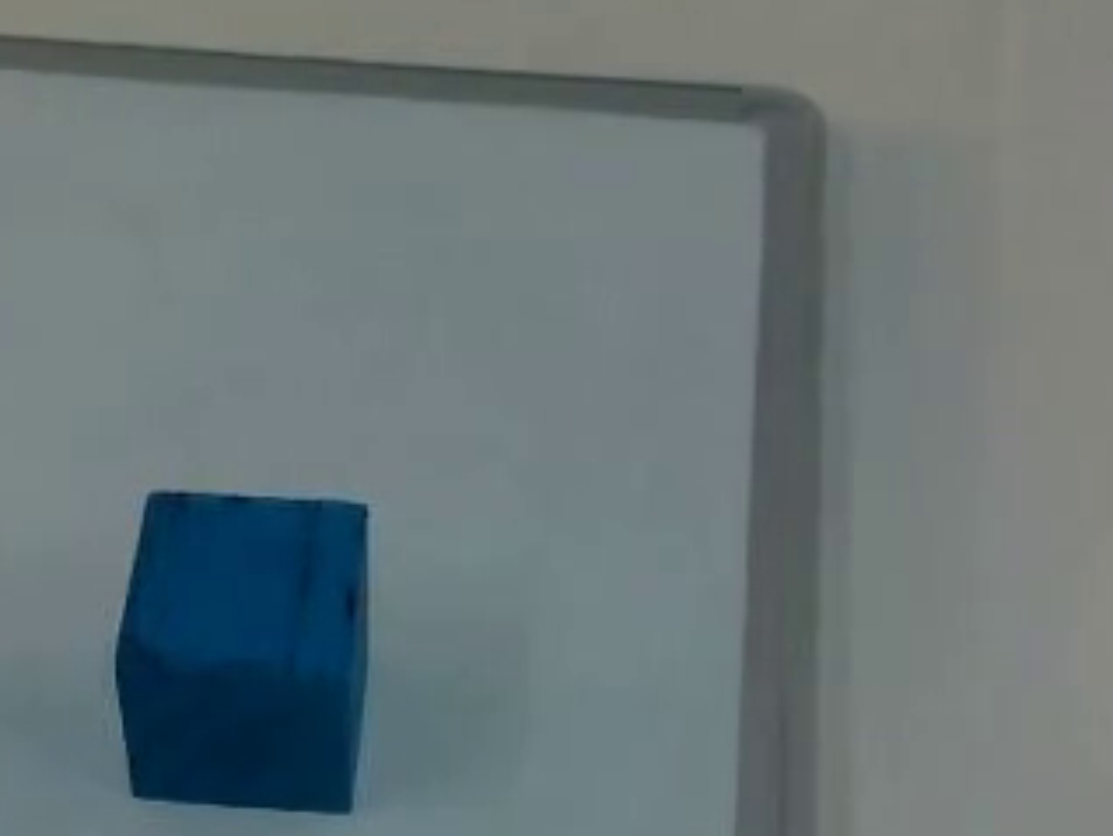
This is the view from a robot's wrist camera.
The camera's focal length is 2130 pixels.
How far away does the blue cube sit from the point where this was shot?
~17.1 in.
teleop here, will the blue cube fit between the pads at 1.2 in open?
Nope.
